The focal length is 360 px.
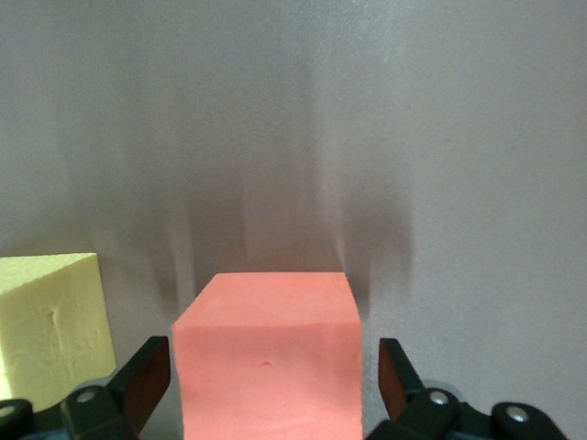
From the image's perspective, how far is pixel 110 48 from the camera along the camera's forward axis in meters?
0.156

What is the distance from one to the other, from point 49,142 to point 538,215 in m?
0.228

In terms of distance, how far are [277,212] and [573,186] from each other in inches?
5.30

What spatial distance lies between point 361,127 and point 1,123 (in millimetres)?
166

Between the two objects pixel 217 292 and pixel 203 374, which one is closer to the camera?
pixel 203 374

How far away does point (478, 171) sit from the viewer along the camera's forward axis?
0.160m

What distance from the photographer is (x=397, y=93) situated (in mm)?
155

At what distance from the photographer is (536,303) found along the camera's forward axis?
169mm

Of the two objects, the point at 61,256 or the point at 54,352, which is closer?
the point at 54,352

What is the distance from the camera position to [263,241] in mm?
168

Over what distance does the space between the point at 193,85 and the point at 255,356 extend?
0.118 m

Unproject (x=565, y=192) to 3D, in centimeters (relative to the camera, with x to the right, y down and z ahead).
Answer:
(12.2, -1.4, 16.0)

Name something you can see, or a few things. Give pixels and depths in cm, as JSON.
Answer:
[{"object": "orange block", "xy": [267, 340], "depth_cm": 11.0}, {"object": "yellow block", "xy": [55, 321], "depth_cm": 14.2}]

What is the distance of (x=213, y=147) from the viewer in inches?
6.37

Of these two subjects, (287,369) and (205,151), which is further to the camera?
(205,151)

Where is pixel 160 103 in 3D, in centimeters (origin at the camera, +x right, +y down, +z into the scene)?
(-6.1, -5.4, 15.9)

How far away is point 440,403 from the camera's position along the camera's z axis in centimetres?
10.1

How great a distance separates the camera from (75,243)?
6.76 inches
